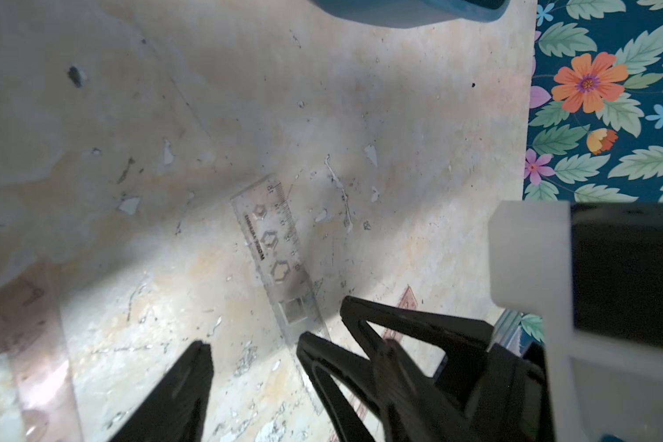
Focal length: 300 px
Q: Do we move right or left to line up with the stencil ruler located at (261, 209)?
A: Left
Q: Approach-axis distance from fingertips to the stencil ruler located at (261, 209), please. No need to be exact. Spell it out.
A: Eight centimetres
